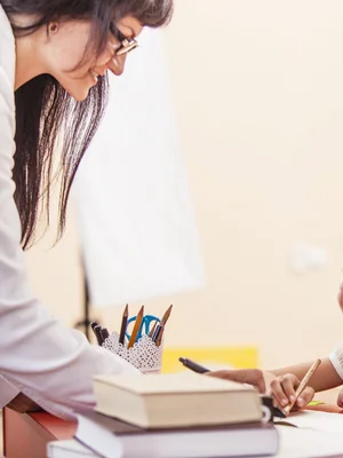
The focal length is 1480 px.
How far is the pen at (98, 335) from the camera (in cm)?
203.7
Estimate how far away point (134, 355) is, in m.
1.995
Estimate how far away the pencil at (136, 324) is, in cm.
200.2
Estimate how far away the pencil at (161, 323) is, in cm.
202.0
